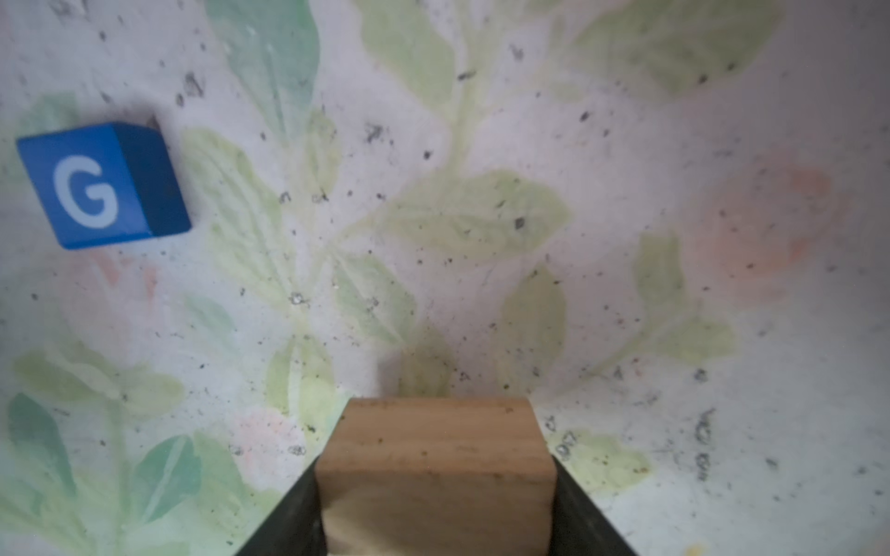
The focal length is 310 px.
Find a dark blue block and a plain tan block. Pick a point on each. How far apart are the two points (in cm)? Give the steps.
Dark blue block: pixel (100, 170), depth ≈ 8.6 cm
Plain tan block: pixel (437, 473), depth ≈ 7.6 cm
Gap across the image ≈ 11.8 cm
Depth gap = 8.6 - 7.6 = 1.0 cm
Total distance = √(gap across the image² + depth gap²) = √(11.8² + 1.0²) = 11.8 cm
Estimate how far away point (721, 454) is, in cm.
12.2
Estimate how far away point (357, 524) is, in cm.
8.1
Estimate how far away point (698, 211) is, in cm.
9.8
